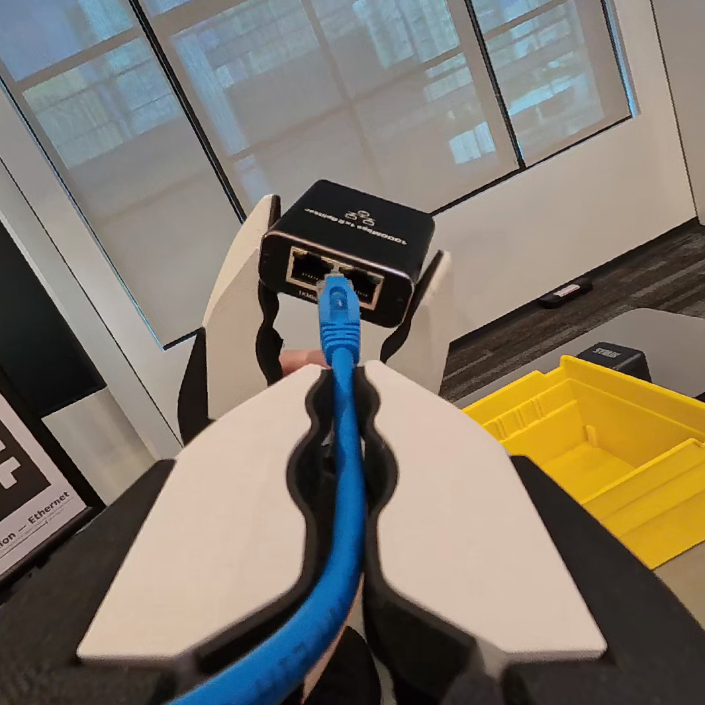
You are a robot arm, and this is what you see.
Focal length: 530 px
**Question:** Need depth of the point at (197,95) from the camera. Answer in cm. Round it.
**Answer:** 276 cm

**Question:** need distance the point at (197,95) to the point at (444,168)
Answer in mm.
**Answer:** 1340 mm

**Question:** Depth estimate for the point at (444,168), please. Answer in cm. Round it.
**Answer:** 307 cm

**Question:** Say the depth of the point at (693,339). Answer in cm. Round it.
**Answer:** 69 cm

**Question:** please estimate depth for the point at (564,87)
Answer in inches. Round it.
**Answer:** 123 in

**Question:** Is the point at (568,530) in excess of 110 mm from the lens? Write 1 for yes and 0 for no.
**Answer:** 0

